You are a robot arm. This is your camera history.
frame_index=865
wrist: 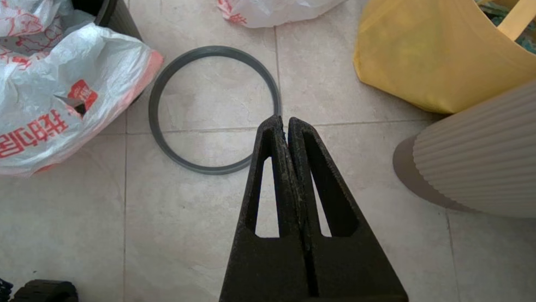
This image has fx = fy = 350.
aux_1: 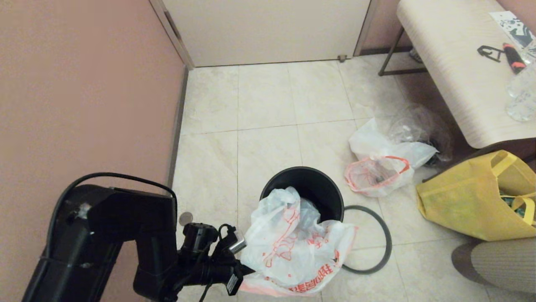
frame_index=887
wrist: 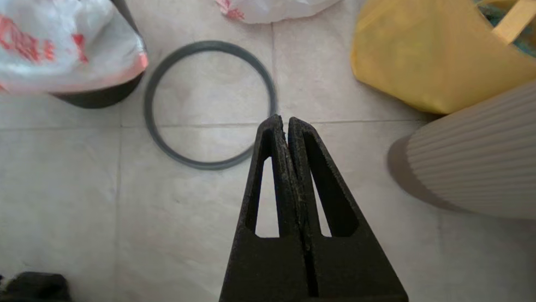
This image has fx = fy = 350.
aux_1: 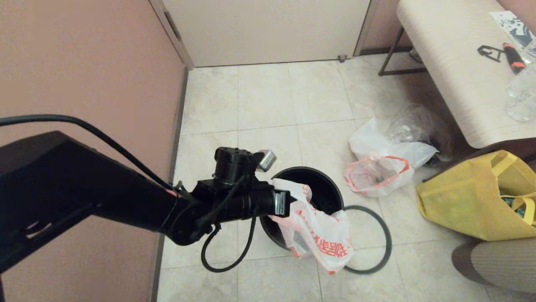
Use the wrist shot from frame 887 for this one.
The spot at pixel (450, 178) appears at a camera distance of 50.0 cm.
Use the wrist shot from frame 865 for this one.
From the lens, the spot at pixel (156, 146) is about 65.3 cm away.
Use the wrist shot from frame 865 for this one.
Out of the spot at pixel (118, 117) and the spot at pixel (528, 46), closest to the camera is the spot at pixel (528, 46).
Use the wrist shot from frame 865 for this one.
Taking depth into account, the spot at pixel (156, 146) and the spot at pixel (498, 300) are 68.8 cm apart.
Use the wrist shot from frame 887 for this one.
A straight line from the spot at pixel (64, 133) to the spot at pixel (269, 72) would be 40.6 cm long.
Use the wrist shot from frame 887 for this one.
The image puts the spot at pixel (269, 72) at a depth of 68.1 cm.
